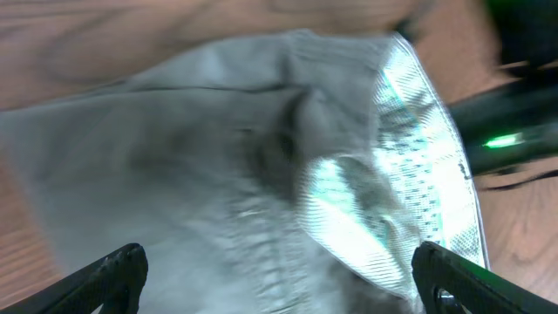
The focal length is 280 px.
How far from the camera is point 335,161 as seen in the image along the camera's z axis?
25.1cm

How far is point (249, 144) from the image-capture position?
288 mm

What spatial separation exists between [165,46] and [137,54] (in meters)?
0.027

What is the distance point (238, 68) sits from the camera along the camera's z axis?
298 millimetres

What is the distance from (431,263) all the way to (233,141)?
0.221 meters

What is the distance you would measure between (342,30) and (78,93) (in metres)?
0.312

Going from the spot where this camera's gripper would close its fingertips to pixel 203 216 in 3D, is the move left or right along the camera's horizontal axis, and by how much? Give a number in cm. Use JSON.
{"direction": "left", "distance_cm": 6.7}

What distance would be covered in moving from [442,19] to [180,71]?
462mm

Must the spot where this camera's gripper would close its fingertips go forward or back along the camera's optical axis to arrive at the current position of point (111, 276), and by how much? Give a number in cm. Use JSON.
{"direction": "back", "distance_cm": 2.0}

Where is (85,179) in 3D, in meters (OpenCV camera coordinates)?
(-0.153, 0.017, 0.218)

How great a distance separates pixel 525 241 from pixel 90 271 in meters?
0.548

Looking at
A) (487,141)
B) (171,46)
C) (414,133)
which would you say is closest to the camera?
(487,141)

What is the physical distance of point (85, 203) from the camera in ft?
0.703

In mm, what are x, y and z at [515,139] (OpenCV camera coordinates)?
(145, -11, 174)

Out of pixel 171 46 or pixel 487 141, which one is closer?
pixel 487 141

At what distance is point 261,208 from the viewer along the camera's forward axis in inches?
10.78

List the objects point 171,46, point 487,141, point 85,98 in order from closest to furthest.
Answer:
point 487,141
point 85,98
point 171,46

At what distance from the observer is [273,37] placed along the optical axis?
327 mm

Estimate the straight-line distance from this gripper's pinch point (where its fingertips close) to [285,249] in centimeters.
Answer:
18.4

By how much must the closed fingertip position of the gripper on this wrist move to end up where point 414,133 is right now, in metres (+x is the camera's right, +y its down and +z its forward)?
(0.100, -0.052, 0.116)

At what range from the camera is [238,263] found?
250 mm

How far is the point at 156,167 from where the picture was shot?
0.242 meters

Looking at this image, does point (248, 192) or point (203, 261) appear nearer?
point (203, 261)

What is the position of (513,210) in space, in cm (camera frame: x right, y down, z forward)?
(35.2, 8.1, 42.6)

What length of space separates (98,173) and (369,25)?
382mm

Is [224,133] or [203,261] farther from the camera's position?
[224,133]

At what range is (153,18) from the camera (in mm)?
275
